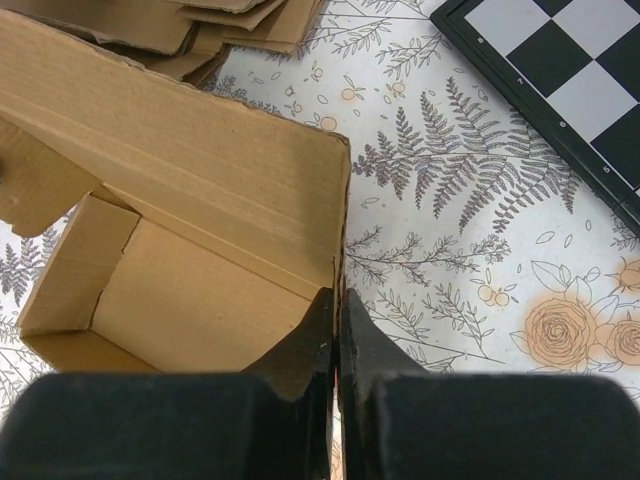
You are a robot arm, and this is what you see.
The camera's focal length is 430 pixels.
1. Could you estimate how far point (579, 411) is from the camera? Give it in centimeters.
Roughly 3 cm.
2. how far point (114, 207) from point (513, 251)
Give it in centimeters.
I get 25 cm.
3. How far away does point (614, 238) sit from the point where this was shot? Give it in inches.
Point (614, 238) sits about 10 in away.
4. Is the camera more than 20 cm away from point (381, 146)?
Yes.
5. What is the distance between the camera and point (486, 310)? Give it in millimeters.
Approximately 260 mm.
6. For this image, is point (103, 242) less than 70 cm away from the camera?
Yes.
